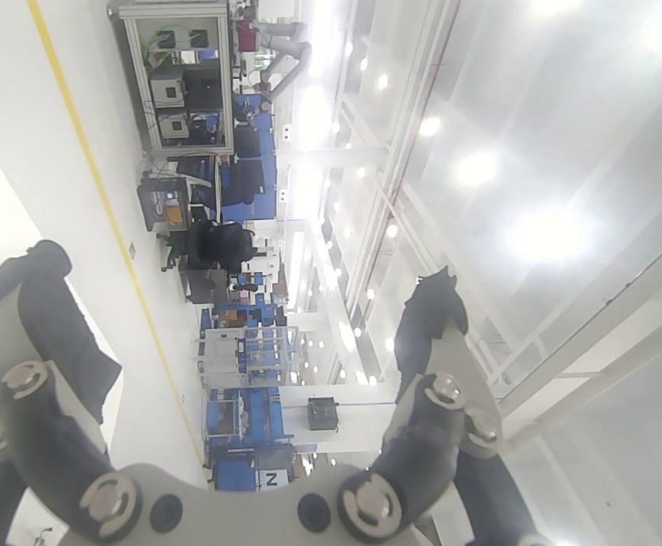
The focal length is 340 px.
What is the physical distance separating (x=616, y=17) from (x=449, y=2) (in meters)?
1.94

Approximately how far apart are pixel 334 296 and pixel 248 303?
1.75 meters

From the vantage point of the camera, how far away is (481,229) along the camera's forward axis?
5.02 m

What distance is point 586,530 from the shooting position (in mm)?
4736

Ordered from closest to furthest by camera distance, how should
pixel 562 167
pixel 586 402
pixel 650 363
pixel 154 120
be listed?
pixel 154 120 → pixel 562 167 → pixel 650 363 → pixel 586 402

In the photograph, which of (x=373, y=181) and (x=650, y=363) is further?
(x=373, y=181)

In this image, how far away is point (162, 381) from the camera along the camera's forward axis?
10.667 ft

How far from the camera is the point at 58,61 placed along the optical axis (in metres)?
1.50

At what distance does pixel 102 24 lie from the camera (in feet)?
6.67

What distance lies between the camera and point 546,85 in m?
3.92

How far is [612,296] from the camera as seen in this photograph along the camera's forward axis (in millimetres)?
4043

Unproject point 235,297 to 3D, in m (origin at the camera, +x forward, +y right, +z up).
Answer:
(5.730, -1.716, -0.432)

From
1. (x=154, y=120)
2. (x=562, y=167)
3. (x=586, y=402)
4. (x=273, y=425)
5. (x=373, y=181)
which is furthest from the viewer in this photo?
(x=373, y=181)

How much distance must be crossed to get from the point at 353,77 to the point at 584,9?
3.54 m

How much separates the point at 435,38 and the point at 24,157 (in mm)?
5084

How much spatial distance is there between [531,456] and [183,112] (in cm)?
623.7

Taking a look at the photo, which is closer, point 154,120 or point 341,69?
point 154,120

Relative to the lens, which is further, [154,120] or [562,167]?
[562,167]

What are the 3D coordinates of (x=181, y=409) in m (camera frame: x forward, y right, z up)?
(4.026, -1.904, -1.730)

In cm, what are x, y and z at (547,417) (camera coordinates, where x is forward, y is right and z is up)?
(549.6, 272.9, -193.1)

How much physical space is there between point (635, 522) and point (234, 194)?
5.39 metres

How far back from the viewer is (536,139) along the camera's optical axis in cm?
410.3

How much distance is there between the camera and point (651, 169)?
3.34 metres
